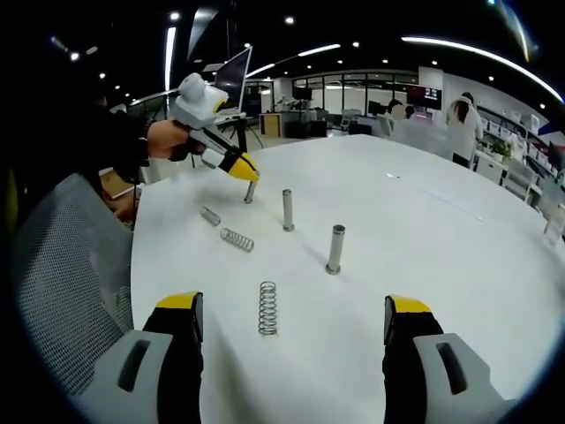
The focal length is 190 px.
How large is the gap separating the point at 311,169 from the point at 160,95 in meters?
6.264

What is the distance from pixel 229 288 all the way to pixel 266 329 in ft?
0.201

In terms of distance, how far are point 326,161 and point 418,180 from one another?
0.278 meters

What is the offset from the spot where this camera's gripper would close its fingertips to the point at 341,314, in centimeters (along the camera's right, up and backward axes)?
(4.4, -3.0, -2.5)

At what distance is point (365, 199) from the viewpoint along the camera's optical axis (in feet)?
1.084

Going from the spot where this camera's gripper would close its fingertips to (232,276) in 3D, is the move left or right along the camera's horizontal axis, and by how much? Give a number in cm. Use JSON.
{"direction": "left", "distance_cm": 6.8}

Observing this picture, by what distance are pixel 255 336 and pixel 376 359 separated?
10.6 centimetres

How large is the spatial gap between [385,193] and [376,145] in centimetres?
54.7

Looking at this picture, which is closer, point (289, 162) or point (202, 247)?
point (202, 247)

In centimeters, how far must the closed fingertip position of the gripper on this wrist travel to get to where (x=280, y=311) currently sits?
4.5

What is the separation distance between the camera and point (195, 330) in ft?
0.219

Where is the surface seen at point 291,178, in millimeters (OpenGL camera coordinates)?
(5, 84, -422)

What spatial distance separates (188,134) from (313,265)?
0.248 m

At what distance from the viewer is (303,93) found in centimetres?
397.4

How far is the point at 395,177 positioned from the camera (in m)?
0.425

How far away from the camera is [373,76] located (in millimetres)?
3941

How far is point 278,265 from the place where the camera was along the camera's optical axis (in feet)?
0.682

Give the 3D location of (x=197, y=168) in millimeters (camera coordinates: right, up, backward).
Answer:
(-307, 157, -555)

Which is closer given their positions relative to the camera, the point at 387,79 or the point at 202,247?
the point at 202,247

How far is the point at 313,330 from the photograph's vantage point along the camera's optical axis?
0.140 metres

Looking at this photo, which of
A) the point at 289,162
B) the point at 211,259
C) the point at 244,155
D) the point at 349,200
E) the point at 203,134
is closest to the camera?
the point at 211,259

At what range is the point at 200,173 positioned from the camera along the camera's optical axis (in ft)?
1.655

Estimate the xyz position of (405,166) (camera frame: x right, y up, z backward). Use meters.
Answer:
(0.379, 0.160, -0.513)

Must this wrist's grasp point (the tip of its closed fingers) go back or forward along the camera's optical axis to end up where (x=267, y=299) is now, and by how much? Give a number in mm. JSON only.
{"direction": "forward", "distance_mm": 44}

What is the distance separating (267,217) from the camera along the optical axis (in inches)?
11.50

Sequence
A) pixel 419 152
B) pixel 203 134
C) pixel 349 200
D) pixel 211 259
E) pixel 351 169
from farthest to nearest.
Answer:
pixel 419 152
pixel 351 169
pixel 349 200
pixel 203 134
pixel 211 259
